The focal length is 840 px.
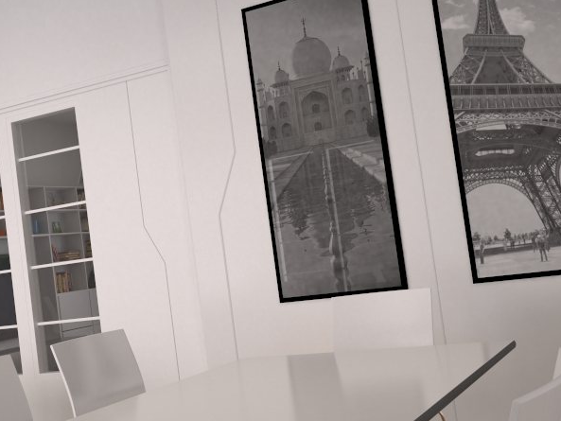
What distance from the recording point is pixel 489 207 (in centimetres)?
442

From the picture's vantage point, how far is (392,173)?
467 centimetres

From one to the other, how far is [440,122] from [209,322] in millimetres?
1853

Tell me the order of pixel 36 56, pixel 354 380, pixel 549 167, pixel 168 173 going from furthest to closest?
pixel 36 56, pixel 168 173, pixel 549 167, pixel 354 380

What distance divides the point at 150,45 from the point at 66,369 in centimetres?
283

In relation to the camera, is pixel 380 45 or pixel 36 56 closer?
pixel 380 45

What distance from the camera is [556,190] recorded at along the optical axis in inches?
168

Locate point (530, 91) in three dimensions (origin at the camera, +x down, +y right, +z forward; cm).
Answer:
(-61, 127, 433)

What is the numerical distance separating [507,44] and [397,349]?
1850 mm

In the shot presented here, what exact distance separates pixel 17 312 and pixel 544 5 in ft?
13.5

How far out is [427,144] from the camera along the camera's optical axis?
15.0 feet

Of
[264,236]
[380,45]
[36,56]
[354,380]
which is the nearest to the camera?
[354,380]

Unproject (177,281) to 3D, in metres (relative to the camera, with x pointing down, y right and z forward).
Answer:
(0.46, -0.68, 5.47)

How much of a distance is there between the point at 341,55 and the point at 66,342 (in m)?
2.32

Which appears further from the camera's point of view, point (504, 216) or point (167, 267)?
point (167, 267)

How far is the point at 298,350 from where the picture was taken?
492 centimetres

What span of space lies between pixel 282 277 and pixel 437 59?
59.9 inches

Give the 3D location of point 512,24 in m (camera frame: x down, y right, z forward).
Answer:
(-0.96, 1.19, 4.36)

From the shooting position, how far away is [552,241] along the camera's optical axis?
4291 mm

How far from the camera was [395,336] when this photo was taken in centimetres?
374

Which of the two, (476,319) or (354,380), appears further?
(476,319)

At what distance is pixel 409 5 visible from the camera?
461cm

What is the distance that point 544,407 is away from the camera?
1.23m
